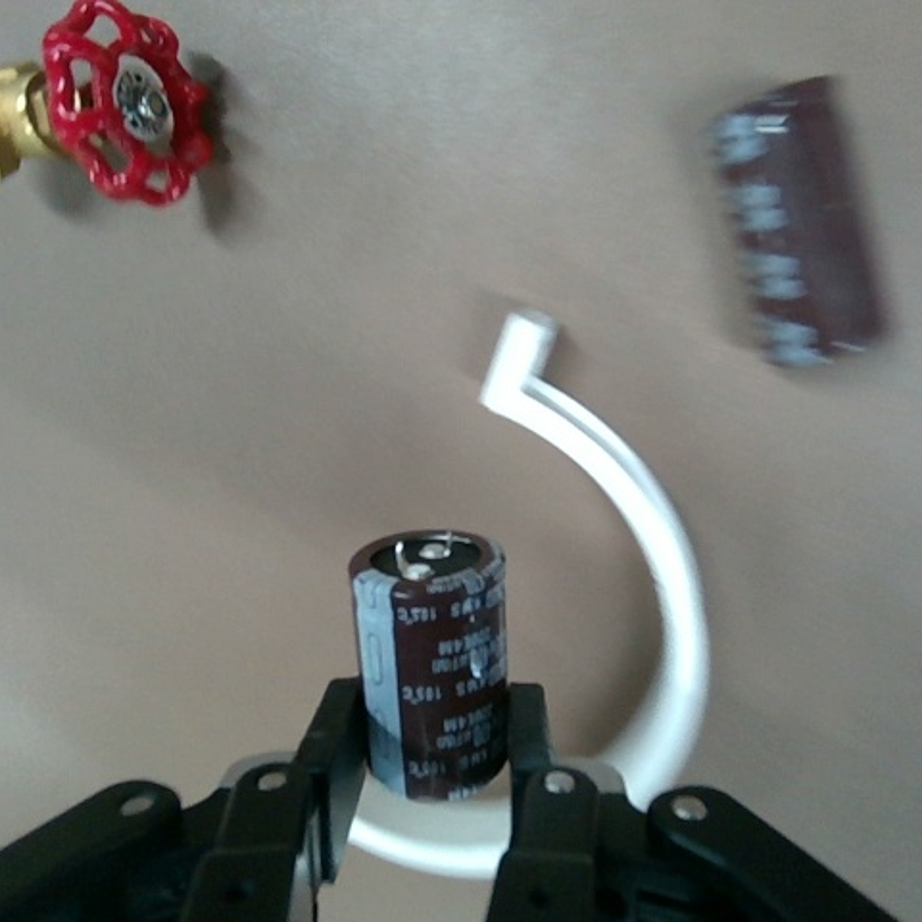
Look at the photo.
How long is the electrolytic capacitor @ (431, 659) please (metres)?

0.05 m

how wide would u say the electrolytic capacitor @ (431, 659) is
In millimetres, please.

29 mm

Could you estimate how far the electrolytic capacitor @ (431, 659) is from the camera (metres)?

0.14 m

